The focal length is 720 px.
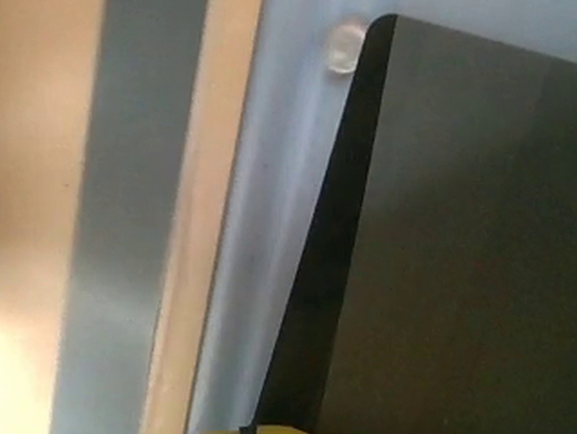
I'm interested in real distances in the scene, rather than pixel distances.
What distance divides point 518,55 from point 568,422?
1.57 inches

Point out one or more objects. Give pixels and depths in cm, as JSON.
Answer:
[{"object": "dark card", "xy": [561, 290], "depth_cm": 7.7}]

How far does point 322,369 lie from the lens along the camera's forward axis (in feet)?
0.283

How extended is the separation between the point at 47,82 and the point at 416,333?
0.176 ft

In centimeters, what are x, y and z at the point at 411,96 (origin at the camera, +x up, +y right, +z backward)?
(1.3, 1.3, -7.7)

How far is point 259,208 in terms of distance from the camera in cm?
8.8

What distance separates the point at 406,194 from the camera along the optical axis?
7.9 cm

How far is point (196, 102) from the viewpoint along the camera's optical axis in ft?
0.281

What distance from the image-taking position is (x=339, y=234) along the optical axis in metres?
0.083

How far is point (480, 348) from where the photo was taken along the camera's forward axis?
0.080 meters

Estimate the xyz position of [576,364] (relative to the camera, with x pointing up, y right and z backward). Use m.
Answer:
(-0.016, 0.030, -0.078)

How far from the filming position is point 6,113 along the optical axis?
89 millimetres

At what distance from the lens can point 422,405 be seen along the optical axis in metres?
0.083
